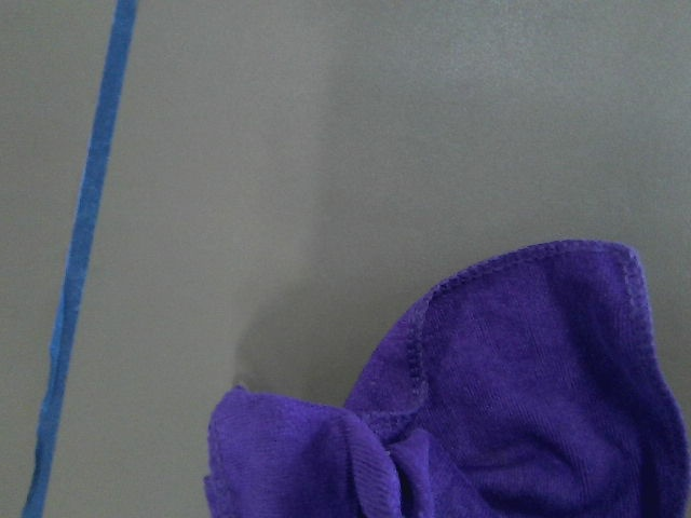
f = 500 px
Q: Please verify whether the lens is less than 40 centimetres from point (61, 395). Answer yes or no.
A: Yes.
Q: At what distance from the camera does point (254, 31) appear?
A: Maybe 20.3 centimetres.
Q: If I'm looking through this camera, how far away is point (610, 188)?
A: Approximately 18.7 centimetres.
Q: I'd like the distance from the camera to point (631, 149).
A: Roughly 18.6 centimetres from the viewpoint.
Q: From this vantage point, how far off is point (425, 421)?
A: Somewhere near 18.8 centimetres.
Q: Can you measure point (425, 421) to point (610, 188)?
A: Around 11.2 centimetres.
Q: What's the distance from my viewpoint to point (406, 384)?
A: The camera is 19.0 centimetres from point (406, 384).
